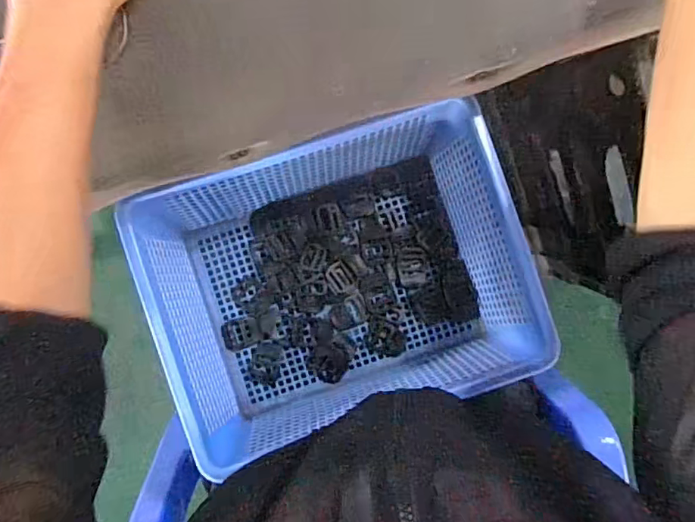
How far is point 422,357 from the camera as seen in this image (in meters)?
0.516

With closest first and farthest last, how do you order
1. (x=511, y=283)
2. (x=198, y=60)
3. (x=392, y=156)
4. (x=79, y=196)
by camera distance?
(x=79, y=196), (x=198, y=60), (x=511, y=283), (x=392, y=156)

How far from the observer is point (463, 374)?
0.443 metres

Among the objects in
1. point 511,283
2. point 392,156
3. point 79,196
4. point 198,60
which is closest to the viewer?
point 79,196

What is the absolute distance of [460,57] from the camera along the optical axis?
0.394 m

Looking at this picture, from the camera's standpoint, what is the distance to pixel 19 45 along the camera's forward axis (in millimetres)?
286

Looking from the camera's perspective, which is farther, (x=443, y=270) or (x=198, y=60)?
(x=443, y=270)

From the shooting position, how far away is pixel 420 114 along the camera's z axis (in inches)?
17.92

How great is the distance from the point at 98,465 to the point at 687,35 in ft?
1.366

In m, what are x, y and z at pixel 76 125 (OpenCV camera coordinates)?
(-0.152, -0.076, 0.299)

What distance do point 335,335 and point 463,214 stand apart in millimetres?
167

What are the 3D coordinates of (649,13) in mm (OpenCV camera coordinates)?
(200, -163, 361)

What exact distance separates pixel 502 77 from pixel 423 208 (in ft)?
0.527

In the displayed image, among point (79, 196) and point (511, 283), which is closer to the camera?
point (79, 196)

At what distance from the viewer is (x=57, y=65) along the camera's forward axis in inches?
11.46

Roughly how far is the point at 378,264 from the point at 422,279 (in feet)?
0.155

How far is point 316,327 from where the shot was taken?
515 millimetres

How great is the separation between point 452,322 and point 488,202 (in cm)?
13.4

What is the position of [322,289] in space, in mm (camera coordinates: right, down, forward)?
(-24, 28, 514)

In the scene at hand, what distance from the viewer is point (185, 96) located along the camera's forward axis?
1.207 feet

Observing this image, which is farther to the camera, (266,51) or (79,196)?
(266,51)

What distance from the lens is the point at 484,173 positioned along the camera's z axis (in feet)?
1.454

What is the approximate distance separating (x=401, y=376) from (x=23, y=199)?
329 millimetres
